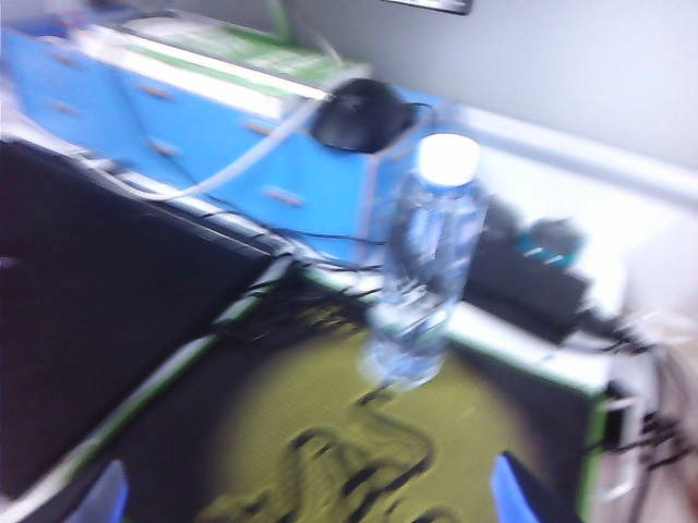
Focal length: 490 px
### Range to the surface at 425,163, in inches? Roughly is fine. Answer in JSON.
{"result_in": 11}

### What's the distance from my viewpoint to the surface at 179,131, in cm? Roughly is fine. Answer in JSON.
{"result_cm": 50}

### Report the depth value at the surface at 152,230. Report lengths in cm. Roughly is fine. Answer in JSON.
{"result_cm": 46}

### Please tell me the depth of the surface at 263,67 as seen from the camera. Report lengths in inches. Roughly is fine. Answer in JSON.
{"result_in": 20}

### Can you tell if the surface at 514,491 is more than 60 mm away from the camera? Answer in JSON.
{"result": true}

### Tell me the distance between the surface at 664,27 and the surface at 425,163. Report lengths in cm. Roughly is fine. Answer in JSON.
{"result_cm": 33}

